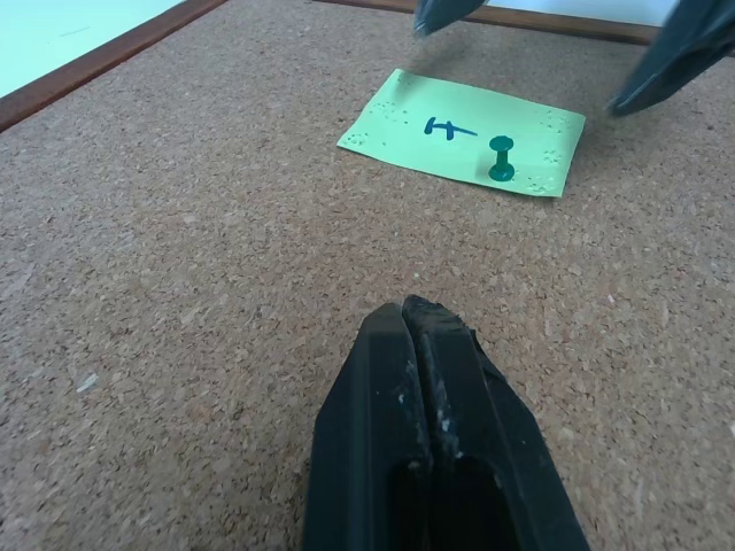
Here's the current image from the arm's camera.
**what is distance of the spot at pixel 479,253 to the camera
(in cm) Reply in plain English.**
From where the picture was taken, the spot at pixel 479,253 is about 12.2 centimetres away.

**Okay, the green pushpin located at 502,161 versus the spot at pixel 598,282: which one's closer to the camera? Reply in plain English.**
Out of the green pushpin located at 502,161 and the spot at pixel 598,282, closest to the camera is the spot at pixel 598,282.

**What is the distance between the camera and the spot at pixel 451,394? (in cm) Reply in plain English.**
In camera coordinates, the spot at pixel 451,394 has a depth of 6.5 centimetres.

